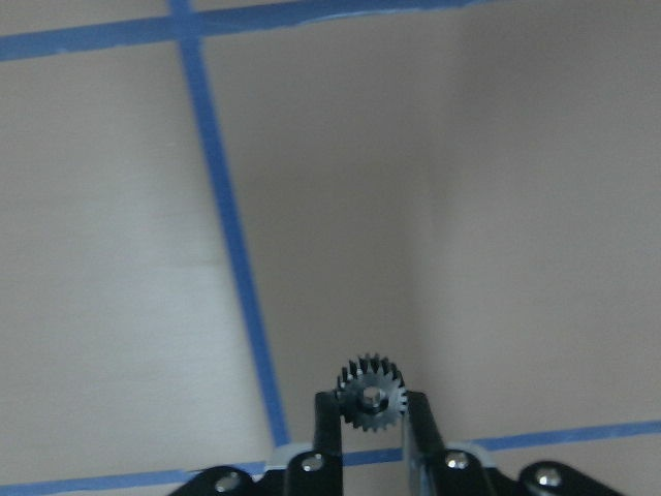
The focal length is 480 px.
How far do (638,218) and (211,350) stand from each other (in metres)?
0.231

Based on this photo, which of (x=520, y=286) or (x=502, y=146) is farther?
(x=520, y=286)

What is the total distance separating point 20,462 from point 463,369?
10.34 inches

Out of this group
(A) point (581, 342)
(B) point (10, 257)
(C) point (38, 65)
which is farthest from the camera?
(A) point (581, 342)

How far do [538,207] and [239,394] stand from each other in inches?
7.36

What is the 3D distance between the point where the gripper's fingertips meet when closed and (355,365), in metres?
0.021

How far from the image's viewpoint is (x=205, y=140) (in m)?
0.223

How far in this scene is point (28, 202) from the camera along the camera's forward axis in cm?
23.1

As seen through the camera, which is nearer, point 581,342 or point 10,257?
point 10,257

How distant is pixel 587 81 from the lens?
0.219 metres

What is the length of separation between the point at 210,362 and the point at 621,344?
0.737 feet

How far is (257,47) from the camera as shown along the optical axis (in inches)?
8.32

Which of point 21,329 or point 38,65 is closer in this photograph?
point 38,65

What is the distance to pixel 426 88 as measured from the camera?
21.8 centimetres

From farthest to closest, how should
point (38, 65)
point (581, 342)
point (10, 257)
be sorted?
point (581, 342) → point (10, 257) → point (38, 65)

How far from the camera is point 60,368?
26.0 cm

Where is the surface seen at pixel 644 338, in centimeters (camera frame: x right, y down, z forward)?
(17.0, 4.8, 26.1)

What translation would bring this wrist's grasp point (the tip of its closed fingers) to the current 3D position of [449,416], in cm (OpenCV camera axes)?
(5.4, 3.8, 11.4)

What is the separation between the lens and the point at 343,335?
25.7 centimetres

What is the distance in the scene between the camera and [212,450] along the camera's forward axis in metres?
0.279

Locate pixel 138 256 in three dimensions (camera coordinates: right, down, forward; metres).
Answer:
(-0.098, 0.003, 0.241)

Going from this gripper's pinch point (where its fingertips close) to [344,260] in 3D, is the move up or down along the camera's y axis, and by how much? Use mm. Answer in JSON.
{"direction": "up", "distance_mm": 52}

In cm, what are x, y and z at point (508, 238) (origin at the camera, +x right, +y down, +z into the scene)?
(8.8, -0.6, 24.1)

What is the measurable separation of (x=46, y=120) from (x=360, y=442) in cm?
20.0

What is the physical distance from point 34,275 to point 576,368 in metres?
0.293

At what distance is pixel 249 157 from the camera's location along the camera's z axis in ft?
0.743

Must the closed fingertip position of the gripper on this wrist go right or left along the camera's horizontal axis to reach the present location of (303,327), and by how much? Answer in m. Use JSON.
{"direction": "left", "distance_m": 0.028}
